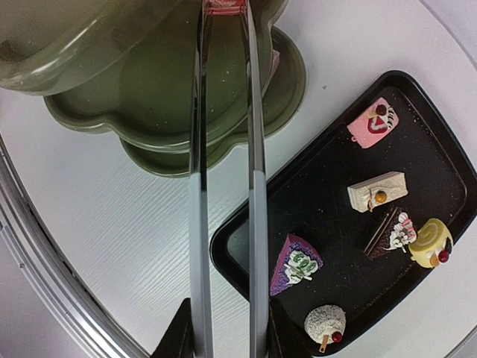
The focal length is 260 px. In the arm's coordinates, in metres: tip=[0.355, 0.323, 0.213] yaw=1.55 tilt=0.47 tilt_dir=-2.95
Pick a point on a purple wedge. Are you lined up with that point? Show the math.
Purple wedge: at (296, 262)
Spot straight below the gripper: (250, 222)
Offset right in the image: about 0.050 m
Offset up in the image: about -0.040 m
Image right, in the arm's axes = (cos(yaw), sin(yaw)) = (cos(1.55), sin(1.55)) = (0.021, 1.000)
Image up, in the arm's axes = (-sin(yaw), cos(yaw)) = (-1.000, 0.021)
Move = offset right * image right + offset up * image up = 0.050 * (0.021, 1.000) + (-0.040) * (-1.000, 0.021) = (0.041, 0.049) m
Goal = tip + move = (0.355, 0.323) + (0.041, 0.049) = (0.396, 0.372) m
Length of the move = sqrt(0.041^2 + 0.049^2) = 0.064 m
Lined up (within 0.02 m)? 0.064 >= 0.02, so no
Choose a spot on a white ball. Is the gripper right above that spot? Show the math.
White ball: at (326, 324)
Spot straight below the gripper: (250, 222)
Offset right in the image: about 0.094 m
Offset up in the image: about -0.130 m
Image right, in the arm's axes = (cos(yaw), sin(yaw)) = (cos(1.55), sin(1.55)) = (0.021, 1.000)
Image up, in the arm's axes = (-sin(yaw), cos(yaw)) = (-1.000, 0.021)
Move = offset right * image right + offset up * image up = 0.094 * (0.021, 1.000) + (-0.130) * (-1.000, 0.021) = (0.132, 0.091) m
Goal = tip + move = (0.355, 0.323) + (0.132, 0.091) = (0.487, 0.414) m
Length of the move = sqrt(0.132^2 + 0.091^2) = 0.160 m
Lined up (within 0.02 m)? 0.160 >= 0.02, so no
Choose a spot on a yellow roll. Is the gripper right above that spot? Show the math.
Yellow roll: at (431, 242)
Spot straight below the gripper: (250, 222)
Offset right in the image: about 0.225 m
Offset up in the image: about -0.028 m
Image right, in the arm's axes = (cos(yaw), sin(yaw)) = (cos(1.55), sin(1.55)) = (0.021, 1.000)
Image up, in the arm's axes = (-sin(yaw), cos(yaw)) = (-1.000, 0.021)
Move = offset right * image right + offset up * image up = 0.225 * (0.021, 1.000) + (-0.028) * (-1.000, 0.021) = (0.033, 0.224) m
Goal = tip + move = (0.355, 0.323) + (0.033, 0.224) = (0.388, 0.547) m
Length of the move = sqrt(0.033^2 + 0.224^2) = 0.226 m
Lined up (within 0.02 m)? 0.226 >= 0.02, so no
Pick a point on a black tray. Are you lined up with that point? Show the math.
Black tray: at (447, 171)
Spot straight below the gripper: (250, 222)
Offset right in the image: about 0.281 m
Offset up in the image: about 0.057 m
Image right, in the arm's axes = (cos(yaw), sin(yaw)) = (cos(1.55), sin(1.55)) = (0.021, 1.000)
Image up, in the arm's axes = (-sin(yaw), cos(yaw)) = (-1.000, 0.021)
Move = offset right * image right + offset up * image up = 0.281 * (0.021, 1.000) + 0.057 * (-1.000, 0.021) = (-0.051, 0.282) m
Goal = tip + move = (0.355, 0.323) + (-0.051, 0.282) = (0.304, 0.605) m
Length of the move = sqrt((-0.051)^2 + 0.282^2) = 0.287 m
Lined up (within 0.02 m)? 0.287 >= 0.02, so no
